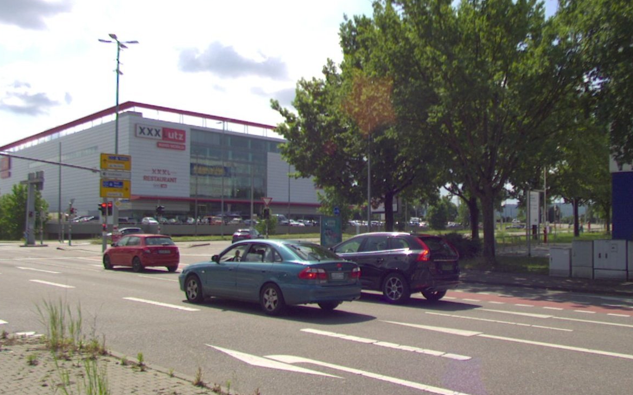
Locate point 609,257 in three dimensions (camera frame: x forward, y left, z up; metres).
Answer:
(19.17, -10.75, -2.12)

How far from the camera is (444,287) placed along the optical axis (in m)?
11.6

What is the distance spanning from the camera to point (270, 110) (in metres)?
33.6

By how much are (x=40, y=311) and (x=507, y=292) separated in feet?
42.1

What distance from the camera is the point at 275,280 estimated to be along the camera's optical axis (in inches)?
395

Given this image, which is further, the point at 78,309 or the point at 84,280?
the point at 84,280

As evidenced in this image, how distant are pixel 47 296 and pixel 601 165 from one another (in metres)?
60.7

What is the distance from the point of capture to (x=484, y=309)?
462 inches

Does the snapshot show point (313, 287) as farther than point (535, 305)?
No

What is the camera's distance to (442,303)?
1297 centimetres

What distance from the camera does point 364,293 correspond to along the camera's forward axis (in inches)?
386

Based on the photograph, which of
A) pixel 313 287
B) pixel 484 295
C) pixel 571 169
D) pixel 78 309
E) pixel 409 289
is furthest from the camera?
pixel 571 169

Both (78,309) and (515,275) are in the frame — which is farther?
(515,275)

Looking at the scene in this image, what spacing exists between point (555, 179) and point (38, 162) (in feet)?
147

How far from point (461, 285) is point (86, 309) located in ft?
25.7

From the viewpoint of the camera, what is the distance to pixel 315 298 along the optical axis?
9.32m

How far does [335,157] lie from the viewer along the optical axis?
110 feet

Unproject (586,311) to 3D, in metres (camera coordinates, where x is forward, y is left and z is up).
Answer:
(11.88, -6.14, -2.52)

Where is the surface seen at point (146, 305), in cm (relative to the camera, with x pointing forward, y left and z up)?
(1159, 354, -221)

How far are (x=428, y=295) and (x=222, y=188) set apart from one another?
156ft

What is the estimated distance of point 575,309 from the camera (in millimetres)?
12236

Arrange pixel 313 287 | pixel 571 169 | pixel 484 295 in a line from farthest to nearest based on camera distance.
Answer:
pixel 571 169
pixel 484 295
pixel 313 287

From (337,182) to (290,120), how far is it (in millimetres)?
5245
